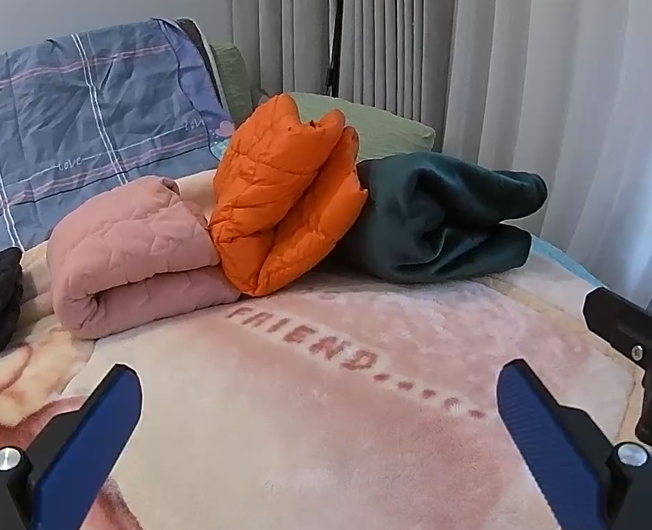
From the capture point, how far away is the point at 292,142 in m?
0.44

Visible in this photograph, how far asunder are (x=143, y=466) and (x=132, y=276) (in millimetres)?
211

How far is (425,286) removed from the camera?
48.9 centimetres

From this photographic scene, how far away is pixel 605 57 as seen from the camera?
29.41 inches

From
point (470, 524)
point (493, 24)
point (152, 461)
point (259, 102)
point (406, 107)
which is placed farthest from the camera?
point (259, 102)

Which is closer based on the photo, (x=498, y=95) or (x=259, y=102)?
(x=498, y=95)

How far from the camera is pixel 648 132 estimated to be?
72.5cm

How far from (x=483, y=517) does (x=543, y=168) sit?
97.9 cm

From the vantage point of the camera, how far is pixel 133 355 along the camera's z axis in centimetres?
39.8

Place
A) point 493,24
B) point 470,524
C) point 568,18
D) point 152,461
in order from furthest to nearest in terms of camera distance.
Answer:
point 493,24 → point 568,18 → point 152,461 → point 470,524

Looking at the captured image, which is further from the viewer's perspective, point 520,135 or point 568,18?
point 520,135

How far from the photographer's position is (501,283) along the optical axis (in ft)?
1.64

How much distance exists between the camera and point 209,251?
17.54 inches

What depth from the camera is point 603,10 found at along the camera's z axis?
2.292 ft

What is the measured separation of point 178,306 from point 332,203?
206mm

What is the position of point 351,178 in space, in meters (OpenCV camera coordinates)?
(0.027, -0.091, 0.447)

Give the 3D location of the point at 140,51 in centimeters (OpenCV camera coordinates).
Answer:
(-53.6, -60.7, 104.6)

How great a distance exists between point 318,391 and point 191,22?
1249 millimetres

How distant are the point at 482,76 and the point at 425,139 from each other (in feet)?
0.87

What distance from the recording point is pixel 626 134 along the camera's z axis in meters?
0.78

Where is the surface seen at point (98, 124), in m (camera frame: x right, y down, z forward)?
(-0.592, -0.359, 0.964)

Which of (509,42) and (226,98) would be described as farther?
(226,98)

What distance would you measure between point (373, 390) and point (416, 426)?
0.05 m
